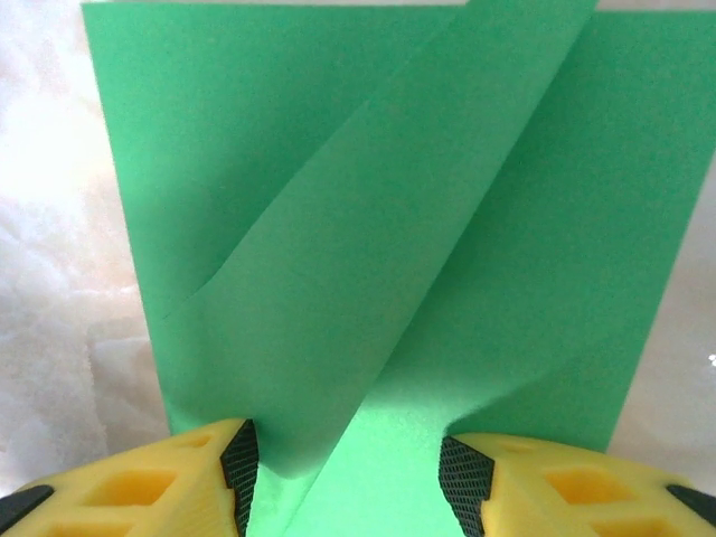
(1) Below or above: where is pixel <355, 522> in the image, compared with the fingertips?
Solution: below
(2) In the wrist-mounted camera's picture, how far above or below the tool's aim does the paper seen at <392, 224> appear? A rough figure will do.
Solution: up by 5 cm
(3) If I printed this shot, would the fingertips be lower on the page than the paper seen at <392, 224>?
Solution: yes
